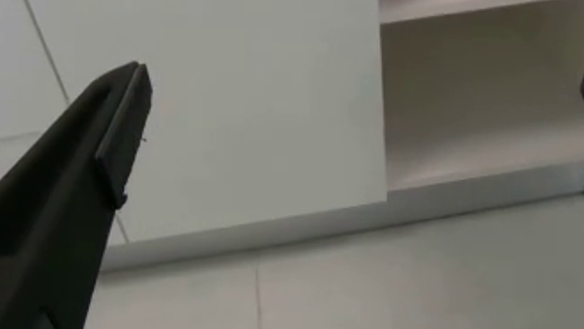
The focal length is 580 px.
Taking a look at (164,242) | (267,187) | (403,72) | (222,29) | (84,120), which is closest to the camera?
(84,120)

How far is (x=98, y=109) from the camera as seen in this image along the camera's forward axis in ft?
0.38

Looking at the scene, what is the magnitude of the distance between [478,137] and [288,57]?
39.0cm

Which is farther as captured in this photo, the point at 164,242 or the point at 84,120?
the point at 164,242

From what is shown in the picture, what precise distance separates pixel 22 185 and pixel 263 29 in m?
0.62

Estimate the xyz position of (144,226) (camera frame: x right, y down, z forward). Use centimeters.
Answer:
(-21.1, 8.9, 87.8)

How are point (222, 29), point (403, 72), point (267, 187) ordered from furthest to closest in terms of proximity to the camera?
point (403, 72) > point (267, 187) > point (222, 29)

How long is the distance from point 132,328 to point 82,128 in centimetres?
86.4

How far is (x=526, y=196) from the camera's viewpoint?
3.214 feet

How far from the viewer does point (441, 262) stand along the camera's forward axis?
0.93 meters

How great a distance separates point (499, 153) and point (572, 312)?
9.94 inches

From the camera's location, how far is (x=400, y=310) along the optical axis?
0.87 m

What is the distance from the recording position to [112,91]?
0.12 m

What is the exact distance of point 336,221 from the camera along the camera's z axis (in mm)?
967

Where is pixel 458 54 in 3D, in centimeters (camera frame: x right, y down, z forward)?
(31.8, -20.8, 107.8)

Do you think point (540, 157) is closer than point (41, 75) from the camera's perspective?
No

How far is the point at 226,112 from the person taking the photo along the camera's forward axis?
766 millimetres

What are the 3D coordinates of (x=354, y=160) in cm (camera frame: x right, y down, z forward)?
(9.1, -0.6, 83.7)

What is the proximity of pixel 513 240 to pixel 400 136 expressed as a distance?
0.25m

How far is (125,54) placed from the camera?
2.276 ft

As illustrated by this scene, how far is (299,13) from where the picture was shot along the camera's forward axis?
2.254 ft

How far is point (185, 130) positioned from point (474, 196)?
19.39 inches

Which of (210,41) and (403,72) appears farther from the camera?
(403,72)
